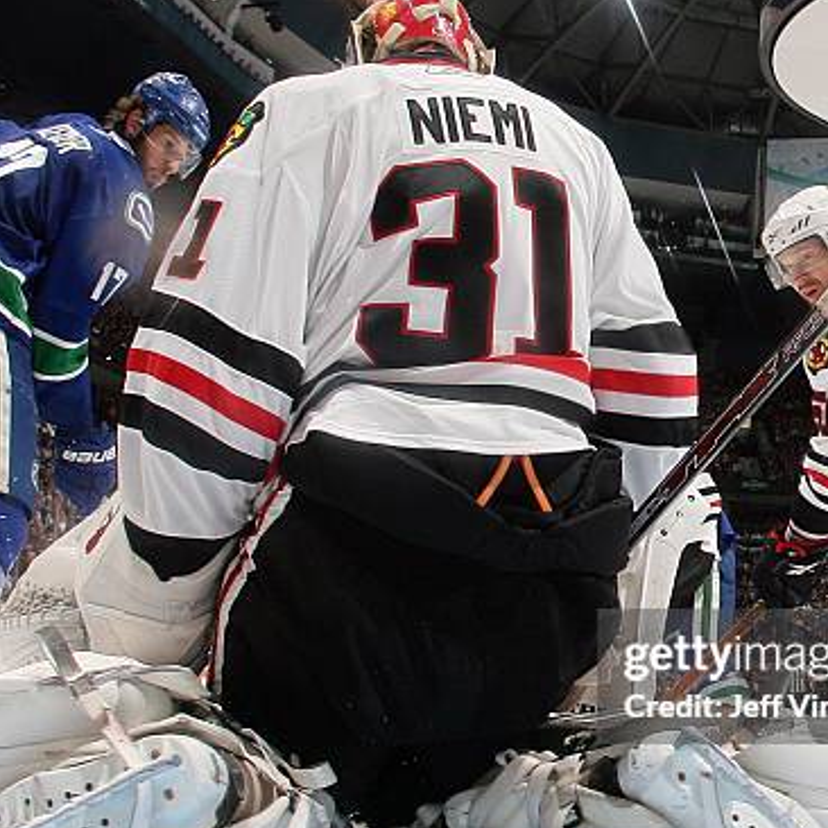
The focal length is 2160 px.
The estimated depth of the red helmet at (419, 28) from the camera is 3.14 metres.
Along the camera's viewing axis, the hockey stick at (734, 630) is 4.86 metres out.
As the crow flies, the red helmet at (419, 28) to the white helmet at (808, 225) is 1.76 metres.
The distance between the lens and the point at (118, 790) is 2.55 metres.
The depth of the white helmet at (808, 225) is 4.70 metres.
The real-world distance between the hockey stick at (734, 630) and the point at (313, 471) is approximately 2.24 metres.
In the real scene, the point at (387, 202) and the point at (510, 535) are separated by 0.49 metres, point to point.
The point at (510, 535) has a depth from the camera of 2.77 metres.
